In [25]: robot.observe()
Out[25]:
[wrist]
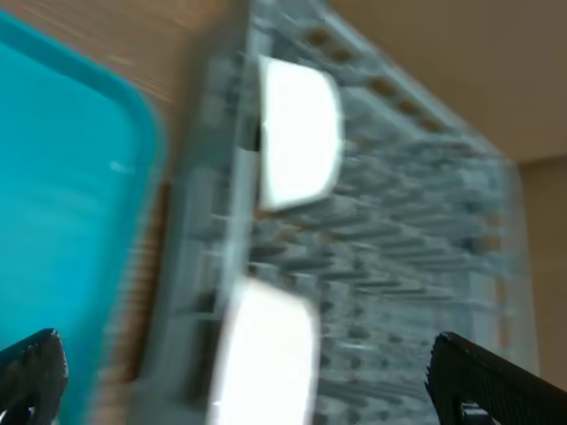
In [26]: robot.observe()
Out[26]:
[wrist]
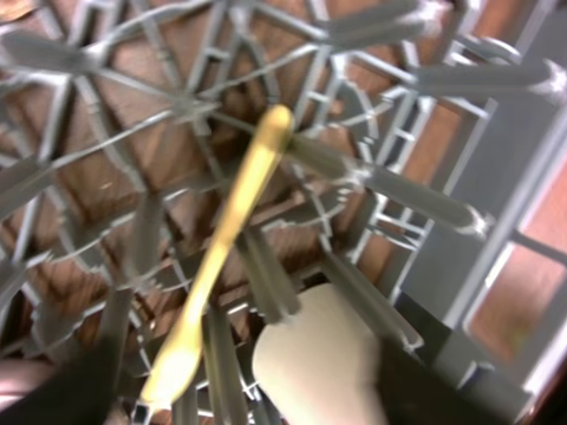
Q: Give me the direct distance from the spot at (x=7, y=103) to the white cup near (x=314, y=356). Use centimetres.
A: 17.7 centimeters
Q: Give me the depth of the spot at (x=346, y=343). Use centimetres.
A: 17.9 centimeters
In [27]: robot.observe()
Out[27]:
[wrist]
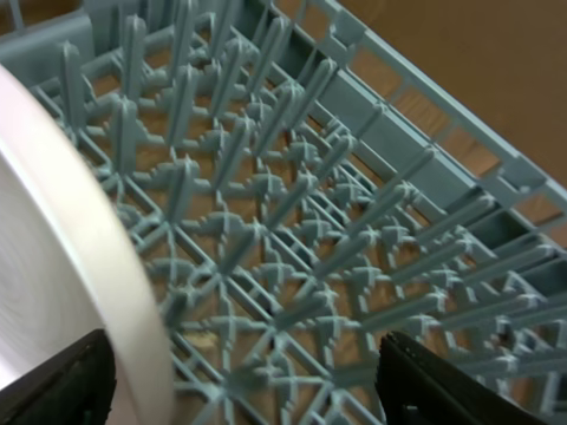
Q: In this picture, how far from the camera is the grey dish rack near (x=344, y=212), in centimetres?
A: 33.9 centimeters
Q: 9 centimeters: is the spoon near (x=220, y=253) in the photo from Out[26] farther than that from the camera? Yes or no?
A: yes
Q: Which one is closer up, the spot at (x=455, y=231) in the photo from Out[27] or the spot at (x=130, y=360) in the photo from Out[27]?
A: the spot at (x=130, y=360) in the photo from Out[27]
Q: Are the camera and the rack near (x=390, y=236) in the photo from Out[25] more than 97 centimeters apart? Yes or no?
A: no
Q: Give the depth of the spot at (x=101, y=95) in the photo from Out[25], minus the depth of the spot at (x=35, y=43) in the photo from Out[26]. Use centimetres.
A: 17.5 centimeters
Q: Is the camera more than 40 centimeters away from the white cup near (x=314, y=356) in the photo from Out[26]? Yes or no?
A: no
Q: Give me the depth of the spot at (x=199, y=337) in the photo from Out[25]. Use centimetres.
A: 24.5 centimeters
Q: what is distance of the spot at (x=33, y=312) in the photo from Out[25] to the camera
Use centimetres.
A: 23.2 centimeters
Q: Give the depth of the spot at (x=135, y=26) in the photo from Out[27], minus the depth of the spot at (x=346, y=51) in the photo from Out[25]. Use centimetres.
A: -13.5 centimeters
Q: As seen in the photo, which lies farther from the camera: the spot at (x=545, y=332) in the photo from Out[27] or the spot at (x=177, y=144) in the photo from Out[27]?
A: the spot at (x=545, y=332) in the photo from Out[27]
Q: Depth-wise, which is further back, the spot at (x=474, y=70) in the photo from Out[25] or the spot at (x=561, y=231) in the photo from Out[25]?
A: the spot at (x=561, y=231) in the photo from Out[25]
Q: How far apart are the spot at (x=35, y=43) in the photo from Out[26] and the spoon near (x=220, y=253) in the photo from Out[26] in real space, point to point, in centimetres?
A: 11.2 centimeters
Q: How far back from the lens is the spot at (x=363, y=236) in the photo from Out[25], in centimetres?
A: 44.5 centimeters
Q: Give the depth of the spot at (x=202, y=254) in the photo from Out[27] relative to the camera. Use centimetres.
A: 27.1 centimeters
